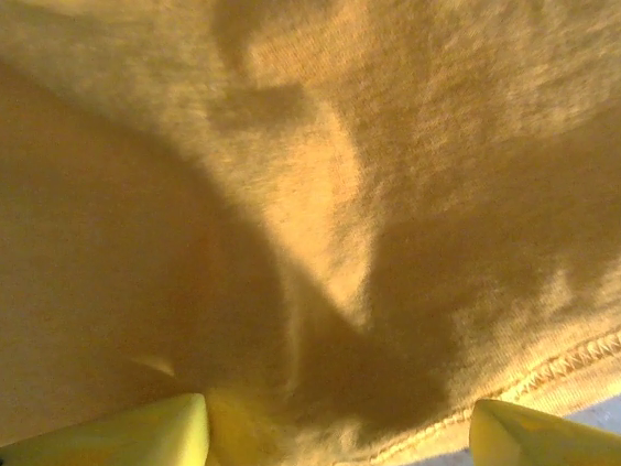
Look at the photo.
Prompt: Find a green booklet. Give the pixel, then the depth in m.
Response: I don't see the green booklet anywhere in the frame.

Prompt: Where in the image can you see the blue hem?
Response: I can't tell, because I don't see any blue hem.

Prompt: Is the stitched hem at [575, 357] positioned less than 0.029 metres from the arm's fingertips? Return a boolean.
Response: false

